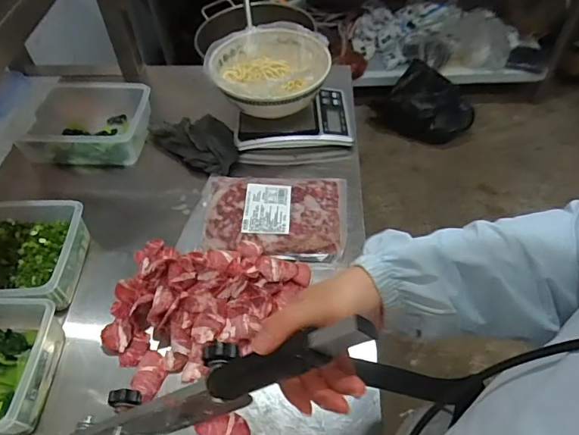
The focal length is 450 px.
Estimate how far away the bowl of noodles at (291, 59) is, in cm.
76.4
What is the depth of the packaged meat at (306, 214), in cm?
69.3
